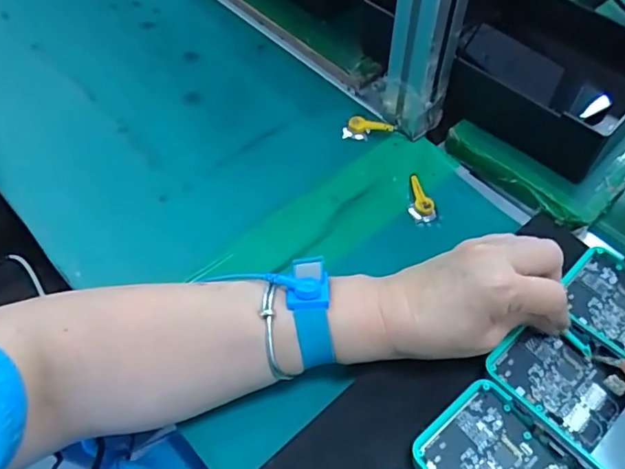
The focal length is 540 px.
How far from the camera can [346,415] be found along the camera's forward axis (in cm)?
35.3

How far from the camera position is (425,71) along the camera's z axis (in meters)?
0.443

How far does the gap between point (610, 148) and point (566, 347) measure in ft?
0.697

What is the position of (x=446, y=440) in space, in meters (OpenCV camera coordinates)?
(0.083, 0.128, 0.331)

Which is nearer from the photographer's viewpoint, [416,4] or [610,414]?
[610,414]

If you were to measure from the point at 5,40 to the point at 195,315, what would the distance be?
433 mm

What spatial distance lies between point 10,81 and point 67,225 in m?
0.203

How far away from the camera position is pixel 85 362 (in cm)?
31.9

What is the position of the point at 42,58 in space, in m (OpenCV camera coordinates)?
(-0.274, -0.180, 0.575)

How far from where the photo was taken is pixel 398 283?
357 mm

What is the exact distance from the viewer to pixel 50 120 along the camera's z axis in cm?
52.8

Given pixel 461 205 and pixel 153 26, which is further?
pixel 153 26

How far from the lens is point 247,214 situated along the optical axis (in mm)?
455

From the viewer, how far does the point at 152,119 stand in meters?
0.511

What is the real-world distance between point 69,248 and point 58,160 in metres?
0.092

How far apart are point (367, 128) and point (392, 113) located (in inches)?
1.12

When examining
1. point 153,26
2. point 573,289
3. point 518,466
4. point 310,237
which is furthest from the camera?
point 153,26

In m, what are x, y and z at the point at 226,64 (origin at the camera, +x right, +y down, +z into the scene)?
(-0.088, -0.176, 0.567)

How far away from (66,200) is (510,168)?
37.9 cm

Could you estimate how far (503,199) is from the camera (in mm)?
478

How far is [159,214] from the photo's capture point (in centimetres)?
45.6

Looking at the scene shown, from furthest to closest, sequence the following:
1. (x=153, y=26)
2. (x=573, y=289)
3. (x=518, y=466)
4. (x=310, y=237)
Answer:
(x=153, y=26), (x=310, y=237), (x=573, y=289), (x=518, y=466)

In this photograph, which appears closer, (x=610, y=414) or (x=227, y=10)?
(x=610, y=414)
